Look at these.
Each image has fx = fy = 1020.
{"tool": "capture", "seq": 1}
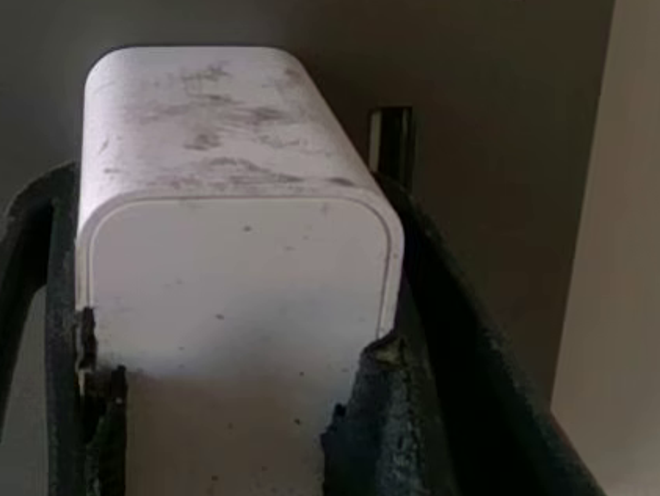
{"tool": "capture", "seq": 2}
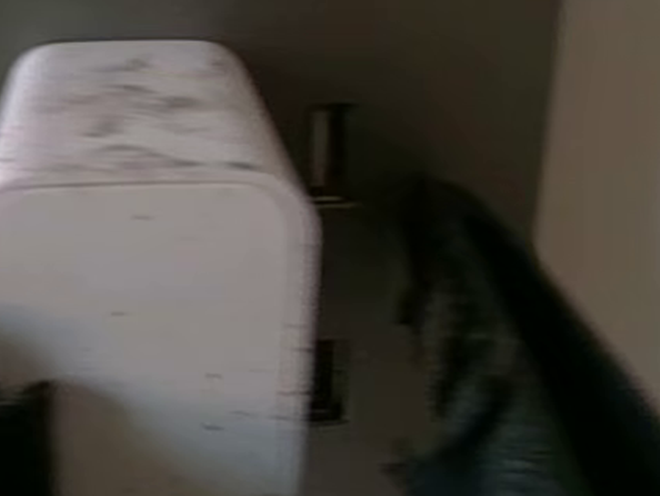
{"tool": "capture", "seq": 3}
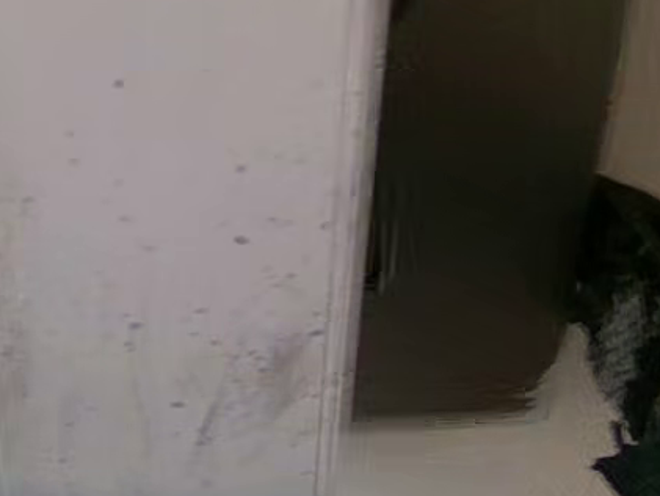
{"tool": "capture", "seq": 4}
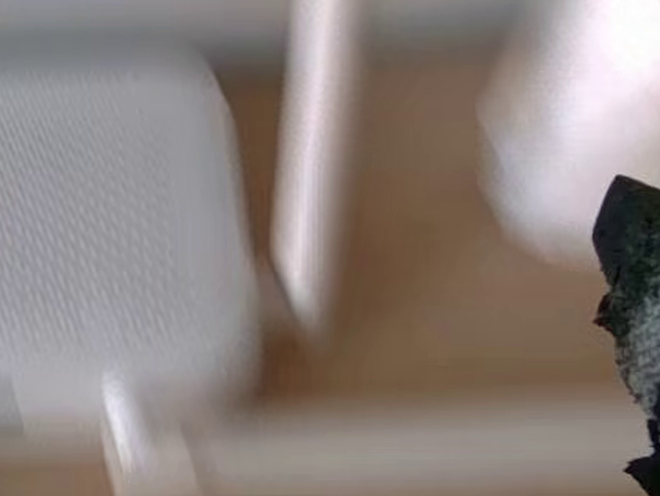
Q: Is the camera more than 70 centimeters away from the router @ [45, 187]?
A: no
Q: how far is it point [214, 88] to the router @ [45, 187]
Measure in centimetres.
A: 6.5
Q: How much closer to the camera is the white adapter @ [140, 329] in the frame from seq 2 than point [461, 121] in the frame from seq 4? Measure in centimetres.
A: 29.1
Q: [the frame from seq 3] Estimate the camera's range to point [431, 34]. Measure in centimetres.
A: 11.4
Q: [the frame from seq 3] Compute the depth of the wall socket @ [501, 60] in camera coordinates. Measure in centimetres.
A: 11.7
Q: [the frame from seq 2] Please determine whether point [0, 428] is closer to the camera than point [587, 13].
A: yes
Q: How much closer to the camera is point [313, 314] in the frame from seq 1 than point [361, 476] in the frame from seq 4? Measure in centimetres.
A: 20.1
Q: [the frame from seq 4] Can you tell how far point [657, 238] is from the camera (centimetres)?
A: 10.9
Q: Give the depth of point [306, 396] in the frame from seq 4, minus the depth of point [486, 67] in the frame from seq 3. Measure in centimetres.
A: 20.0
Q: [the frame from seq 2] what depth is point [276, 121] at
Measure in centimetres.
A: 13.2
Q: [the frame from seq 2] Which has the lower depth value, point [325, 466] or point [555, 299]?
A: point [555, 299]
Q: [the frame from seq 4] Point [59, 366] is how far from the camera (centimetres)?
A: 29.0
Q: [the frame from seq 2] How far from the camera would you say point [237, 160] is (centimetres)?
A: 9.5
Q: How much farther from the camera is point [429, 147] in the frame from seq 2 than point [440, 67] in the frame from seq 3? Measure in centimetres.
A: 2.0
